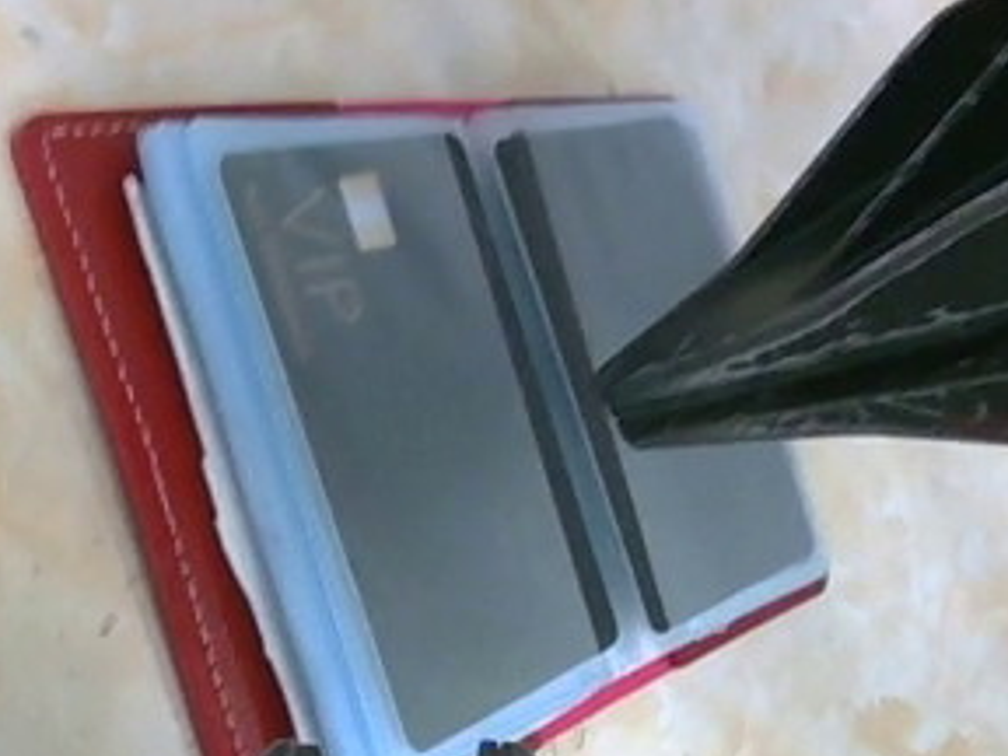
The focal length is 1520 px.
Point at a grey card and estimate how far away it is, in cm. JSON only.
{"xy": [397, 334], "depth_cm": 22.1}
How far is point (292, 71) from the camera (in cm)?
23.2
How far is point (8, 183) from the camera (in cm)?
19.2
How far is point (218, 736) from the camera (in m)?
0.196
